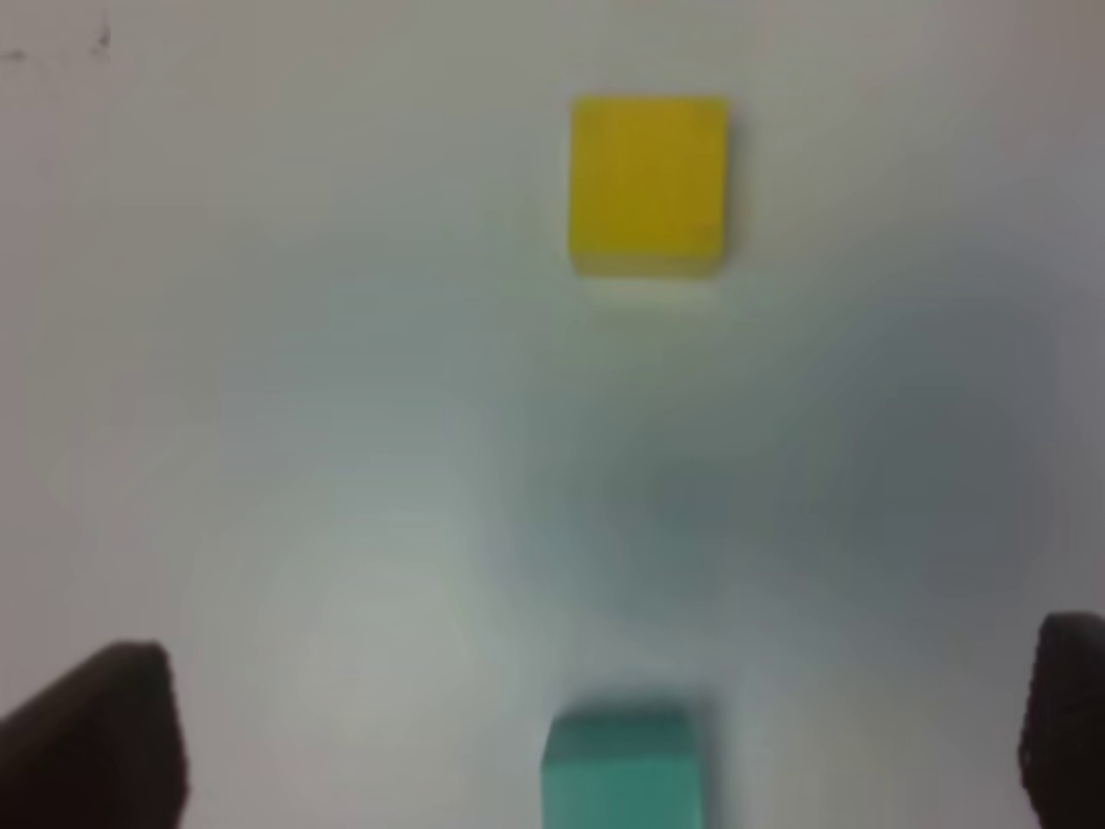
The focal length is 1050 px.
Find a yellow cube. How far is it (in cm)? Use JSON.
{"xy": [650, 185], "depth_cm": 27.3}
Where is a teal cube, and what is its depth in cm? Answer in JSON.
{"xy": [622, 771], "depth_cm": 26.5}
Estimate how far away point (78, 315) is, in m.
0.304
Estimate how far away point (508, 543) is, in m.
0.291
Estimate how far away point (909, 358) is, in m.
0.293
